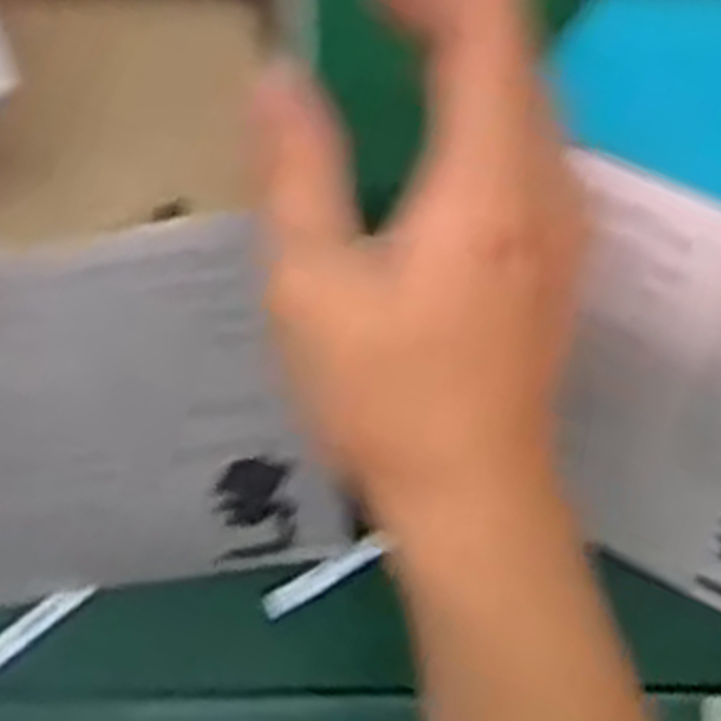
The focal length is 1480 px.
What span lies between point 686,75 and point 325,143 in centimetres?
13.2

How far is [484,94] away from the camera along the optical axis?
0.36 metres

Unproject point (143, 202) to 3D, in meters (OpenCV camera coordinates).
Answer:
(-0.063, -0.046, 0.446)

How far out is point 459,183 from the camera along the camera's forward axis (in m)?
0.36

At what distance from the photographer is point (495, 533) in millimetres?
388

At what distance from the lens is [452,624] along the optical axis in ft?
1.30

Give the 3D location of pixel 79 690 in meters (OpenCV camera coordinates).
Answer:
(-0.112, 0.132, 0.600)

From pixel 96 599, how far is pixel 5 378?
0.563 ft

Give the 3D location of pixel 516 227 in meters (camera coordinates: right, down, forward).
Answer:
(0.038, -0.032, 0.359)

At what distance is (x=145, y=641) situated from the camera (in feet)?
2.00

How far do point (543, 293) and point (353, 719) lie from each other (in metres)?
0.26

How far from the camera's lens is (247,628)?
611 mm

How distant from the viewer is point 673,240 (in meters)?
0.44

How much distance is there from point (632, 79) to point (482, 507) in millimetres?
150

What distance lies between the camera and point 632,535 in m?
0.58

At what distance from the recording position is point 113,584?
24.24 inches
